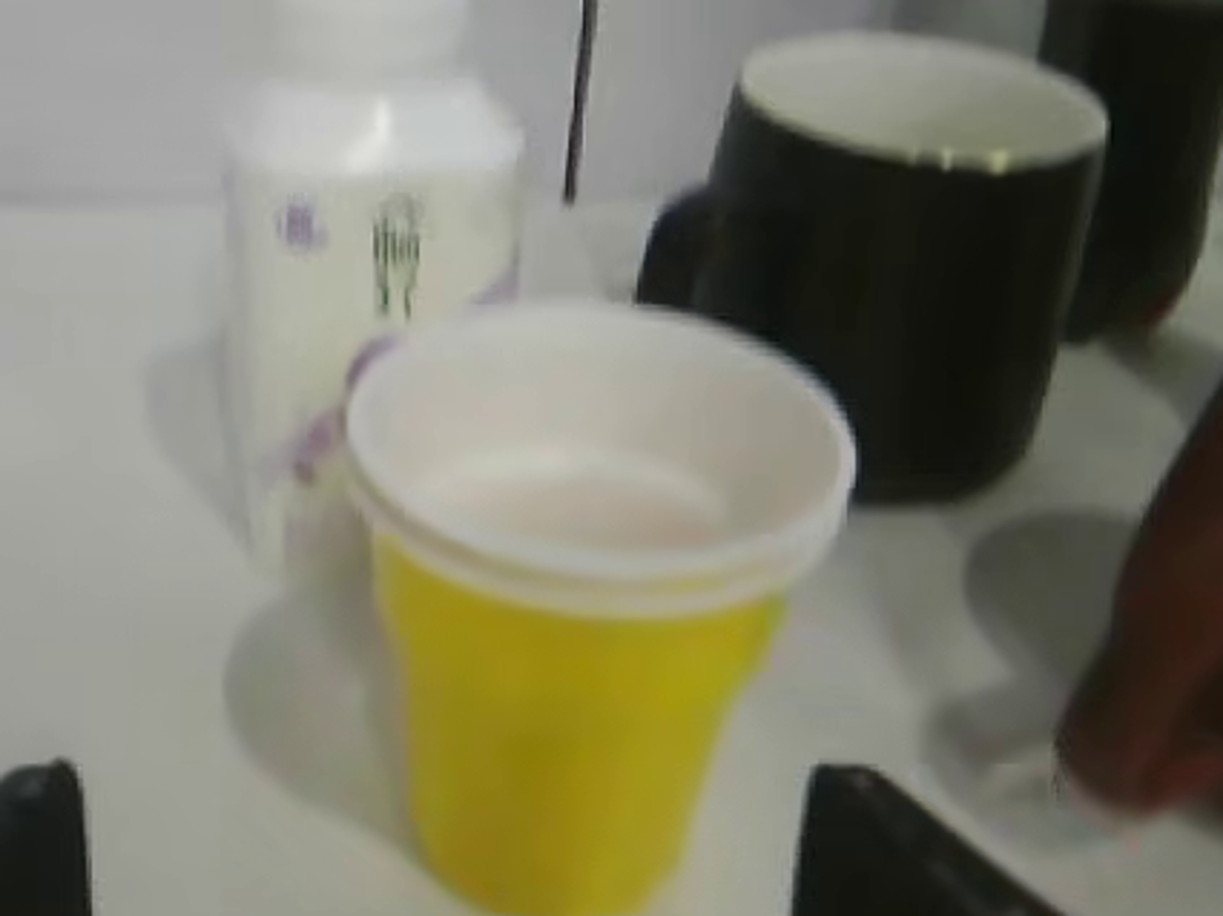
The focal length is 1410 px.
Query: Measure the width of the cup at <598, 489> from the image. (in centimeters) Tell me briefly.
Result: Approximately 6 cm.
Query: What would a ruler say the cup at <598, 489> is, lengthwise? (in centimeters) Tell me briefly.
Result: About 9 cm.
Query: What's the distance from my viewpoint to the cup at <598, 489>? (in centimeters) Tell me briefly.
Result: Roughly 23 cm.
